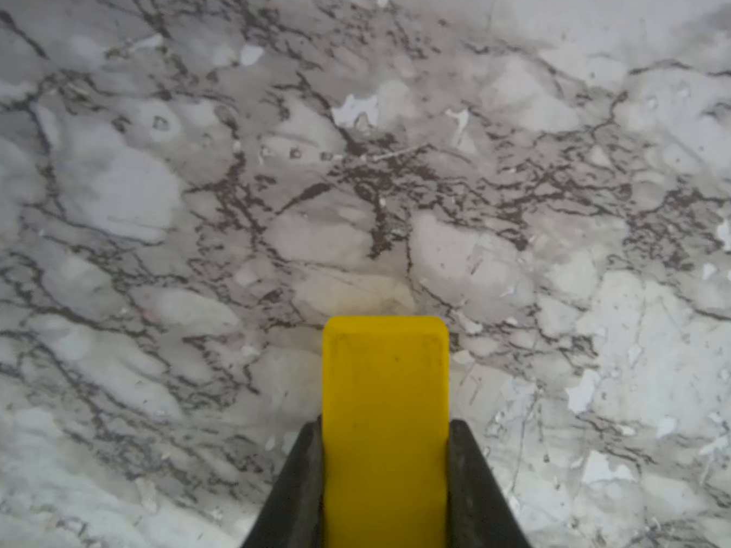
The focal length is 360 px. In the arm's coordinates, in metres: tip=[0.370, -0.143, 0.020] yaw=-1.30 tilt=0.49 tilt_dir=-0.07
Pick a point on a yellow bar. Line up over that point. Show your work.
Yellow bar: pixel (385, 355)
Spot straight below the gripper: (374, 436)
Gap right in the image ≈ 0.000 m
Gap up in the image ≈ 0.024 m
Image right, in the arm's axes = (cos(yaw), sin(yaw)) = (cos(-1.30), sin(-1.30)) = (0.267, -0.964)
Image up, in the arm's axes = (-sin(yaw), cos(yaw)) = (0.964, 0.267)
Move = gap right × image right + gap up × image up = 0.000 × (0.267, -0.964) + 0.024 × (0.964, 0.267) = (0.023, 0.006) m
Target = tip + move = (0.370, -0.143) + (0.023, 0.006) = (0.393, -0.137) m
Length of the move = √(0.023² + 0.006²) = 0.024 m
Lined up before moving (within 0.02 m)? 0.024 ≥ 0.02, so no
